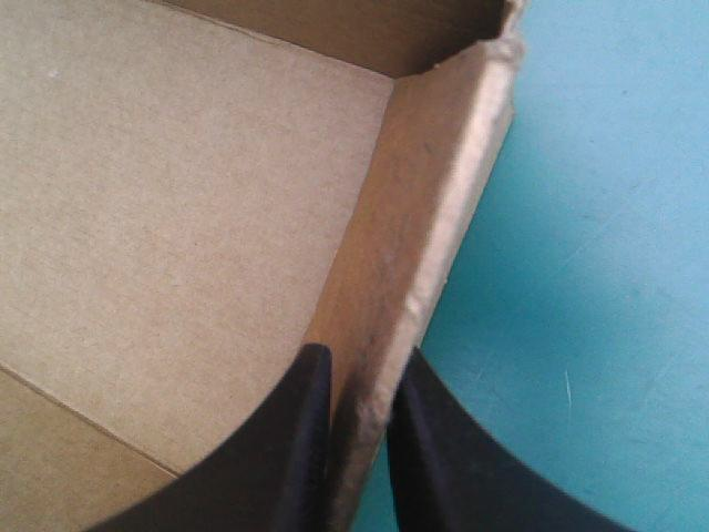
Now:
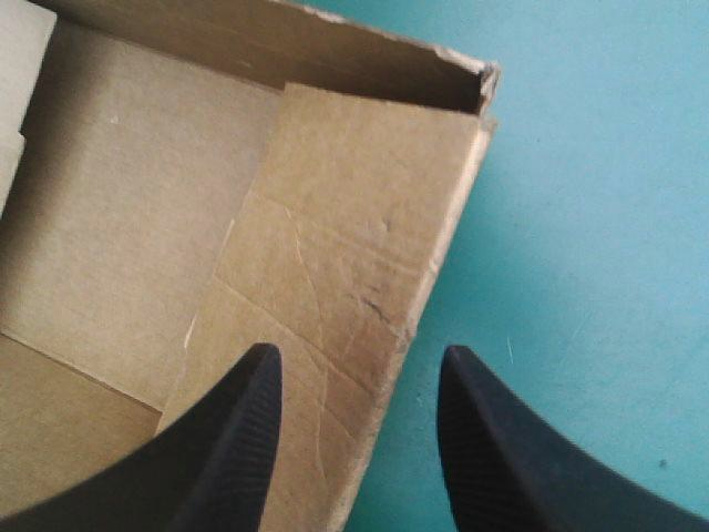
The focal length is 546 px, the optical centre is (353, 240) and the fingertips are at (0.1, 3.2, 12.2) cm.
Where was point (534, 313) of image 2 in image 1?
[605, 340]
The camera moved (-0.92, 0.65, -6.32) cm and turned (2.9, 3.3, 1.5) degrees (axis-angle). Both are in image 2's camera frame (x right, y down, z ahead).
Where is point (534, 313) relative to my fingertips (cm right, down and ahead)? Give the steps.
Match in image 1: (605, 340)
Lens distortion: small
Corrected for the turn = (605, 340) rotated by (-2.9, -3.3, -1.5) degrees = (573, 360)
Disparity in y = 360 - 313 = 47 px
Pixels from centre = 360 - 240 = 120 px
Depth = (focal length * move down - pixels from centre * move ahead) / disparity = (546 * 0.65 - 120 * (-6.32)) / 47 = (354.9 - (-758.4)) / 47 = 1113.3 / 47 = 23.7 cm
Right of the camera = (x - centre x) * depth / focal length = (534 - 353) * 23.7 / 546 = 7.9 cm
Down from the camera = (y - centre y) * depth / focal length = (313 - 240) * 23.7 / 546 = 3.2 cm
From the fingertips = (right, down, depth) - fingertips = (7.9, 3.2, 23.7) - (0.1, 3.2, 12.2) = (7.8, 0.0, 11.5) cm
If I closed now, would that point be between the fingertips? no
